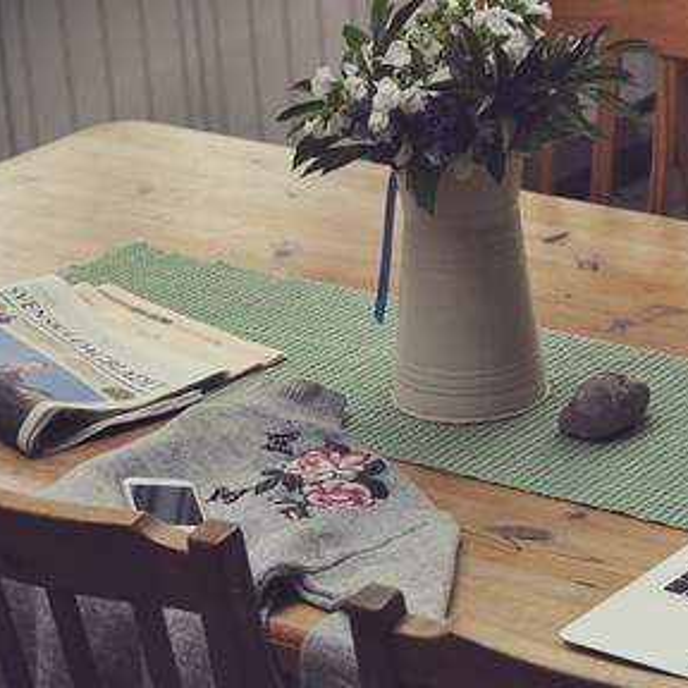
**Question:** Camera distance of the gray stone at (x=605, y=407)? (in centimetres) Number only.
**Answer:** 235

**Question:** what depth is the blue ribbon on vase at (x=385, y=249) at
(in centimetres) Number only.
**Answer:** 249

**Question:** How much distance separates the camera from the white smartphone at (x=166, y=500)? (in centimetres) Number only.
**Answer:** 224

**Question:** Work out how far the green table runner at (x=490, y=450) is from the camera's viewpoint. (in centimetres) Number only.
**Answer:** 235

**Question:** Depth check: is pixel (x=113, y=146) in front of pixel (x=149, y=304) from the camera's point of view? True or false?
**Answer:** False.

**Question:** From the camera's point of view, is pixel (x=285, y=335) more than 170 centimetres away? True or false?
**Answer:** True.

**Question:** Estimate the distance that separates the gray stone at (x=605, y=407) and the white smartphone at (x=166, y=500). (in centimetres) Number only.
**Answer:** 39

